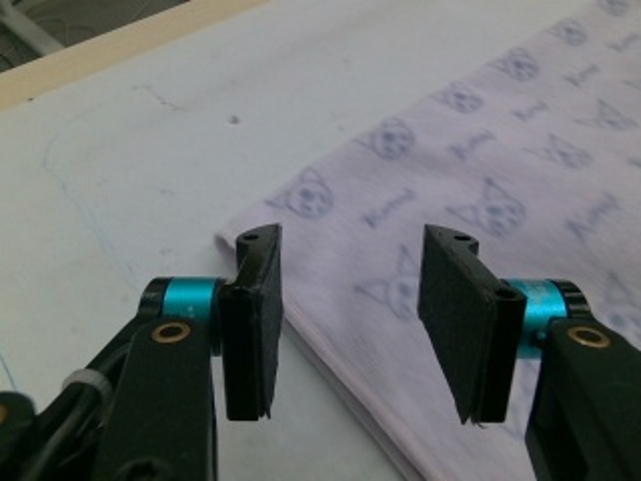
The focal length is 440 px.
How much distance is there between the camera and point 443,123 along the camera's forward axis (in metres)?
0.237

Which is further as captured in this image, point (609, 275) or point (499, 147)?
point (499, 147)

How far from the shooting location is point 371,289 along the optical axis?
0.586 ft

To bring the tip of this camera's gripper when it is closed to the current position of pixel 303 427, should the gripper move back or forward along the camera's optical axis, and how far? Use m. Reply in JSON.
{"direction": "forward", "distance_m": 0.034}

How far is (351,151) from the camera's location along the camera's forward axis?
0.734ft

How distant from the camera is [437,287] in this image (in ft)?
0.322

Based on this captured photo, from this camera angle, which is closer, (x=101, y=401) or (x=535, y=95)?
(x=101, y=401)

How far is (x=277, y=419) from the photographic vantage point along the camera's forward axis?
14.9cm

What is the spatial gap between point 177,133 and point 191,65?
6.2 centimetres

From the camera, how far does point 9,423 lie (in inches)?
2.04

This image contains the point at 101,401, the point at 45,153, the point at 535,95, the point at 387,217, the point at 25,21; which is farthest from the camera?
the point at 25,21

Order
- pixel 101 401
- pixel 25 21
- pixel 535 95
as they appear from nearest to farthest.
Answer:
pixel 101 401, pixel 535 95, pixel 25 21

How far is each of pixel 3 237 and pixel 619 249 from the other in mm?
274

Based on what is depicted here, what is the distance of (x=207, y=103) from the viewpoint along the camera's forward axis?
0.245m

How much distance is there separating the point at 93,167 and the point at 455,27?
0.248 metres

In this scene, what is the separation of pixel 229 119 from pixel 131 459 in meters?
0.213

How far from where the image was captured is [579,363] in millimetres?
64

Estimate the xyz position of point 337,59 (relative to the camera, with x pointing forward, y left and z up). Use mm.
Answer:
(272, -10, 113)

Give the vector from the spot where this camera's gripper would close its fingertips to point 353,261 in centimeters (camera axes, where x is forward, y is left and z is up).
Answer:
(7.2, -0.7, -0.1)

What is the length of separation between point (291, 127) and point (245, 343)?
177 mm

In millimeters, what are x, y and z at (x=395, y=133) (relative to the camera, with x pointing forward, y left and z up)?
(232, -40, 57)

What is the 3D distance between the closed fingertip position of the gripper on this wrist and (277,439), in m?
0.070

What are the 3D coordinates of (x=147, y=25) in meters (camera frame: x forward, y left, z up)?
(0.298, 0.121, 0.150)

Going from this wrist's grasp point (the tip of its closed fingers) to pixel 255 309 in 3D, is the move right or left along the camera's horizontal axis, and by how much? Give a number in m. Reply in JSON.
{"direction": "left", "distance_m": 0.018}

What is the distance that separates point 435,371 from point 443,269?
0.257ft

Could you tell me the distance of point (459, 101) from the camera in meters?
0.247

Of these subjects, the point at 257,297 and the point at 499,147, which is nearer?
the point at 257,297
